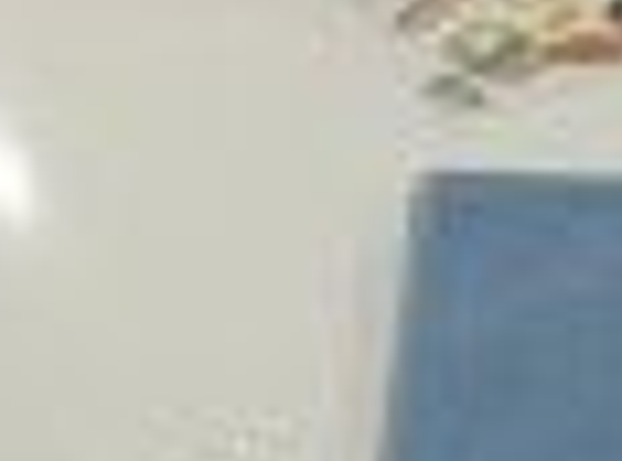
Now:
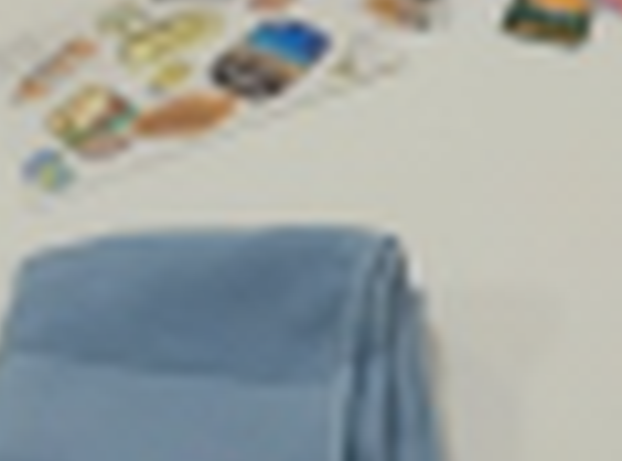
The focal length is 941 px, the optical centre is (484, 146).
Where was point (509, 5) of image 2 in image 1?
out of view
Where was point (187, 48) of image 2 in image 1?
out of view
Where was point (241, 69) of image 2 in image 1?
out of view
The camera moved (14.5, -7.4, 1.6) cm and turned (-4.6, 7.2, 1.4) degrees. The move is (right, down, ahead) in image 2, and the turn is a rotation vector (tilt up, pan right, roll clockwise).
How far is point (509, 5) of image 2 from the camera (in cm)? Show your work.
Match in image 1: out of view, so can't triangulate
Depth by eye ≈ 53.5 cm
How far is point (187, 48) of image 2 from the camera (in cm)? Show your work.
Match in image 1: out of view, so can't triangulate
Depth by eye ≈ 50.3 cm
